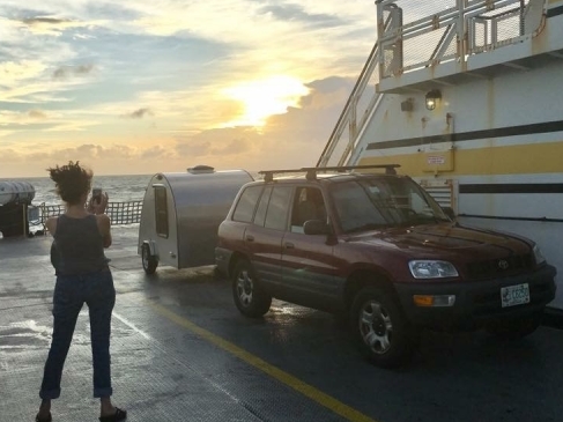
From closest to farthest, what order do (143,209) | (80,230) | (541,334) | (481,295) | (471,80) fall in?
(80,230)
(481,295)
(541,334)
(471,80)
(143,209)

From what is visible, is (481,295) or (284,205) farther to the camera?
(284,205)

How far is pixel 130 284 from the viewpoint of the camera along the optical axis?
11.5 metres

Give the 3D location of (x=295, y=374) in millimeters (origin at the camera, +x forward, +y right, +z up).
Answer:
(5977, 127, -1491)

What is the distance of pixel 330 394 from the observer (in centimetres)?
539

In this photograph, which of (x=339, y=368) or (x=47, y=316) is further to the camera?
(x=47, y=316)

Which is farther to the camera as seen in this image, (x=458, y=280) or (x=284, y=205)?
(x=284, y=205)

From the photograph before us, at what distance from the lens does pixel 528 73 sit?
7969 millimetres

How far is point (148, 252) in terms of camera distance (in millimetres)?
12517

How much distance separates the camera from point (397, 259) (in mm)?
5877

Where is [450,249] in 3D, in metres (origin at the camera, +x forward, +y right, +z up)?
(5.93, 1.54, -0.35)

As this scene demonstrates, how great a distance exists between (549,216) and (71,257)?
562cm

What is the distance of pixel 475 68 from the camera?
8.18 m

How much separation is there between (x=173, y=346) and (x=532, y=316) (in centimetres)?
369

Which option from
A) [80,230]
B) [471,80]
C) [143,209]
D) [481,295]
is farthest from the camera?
[143,209]

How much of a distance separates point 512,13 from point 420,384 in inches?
202

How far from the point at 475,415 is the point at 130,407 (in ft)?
8.84

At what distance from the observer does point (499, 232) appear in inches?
266

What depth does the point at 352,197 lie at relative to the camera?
23.4 ft

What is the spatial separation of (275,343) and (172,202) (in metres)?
5.10

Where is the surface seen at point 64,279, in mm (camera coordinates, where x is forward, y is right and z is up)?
(4817, -1601, -502)

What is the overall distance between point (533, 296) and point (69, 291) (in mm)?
4068

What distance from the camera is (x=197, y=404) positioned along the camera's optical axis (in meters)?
5.26
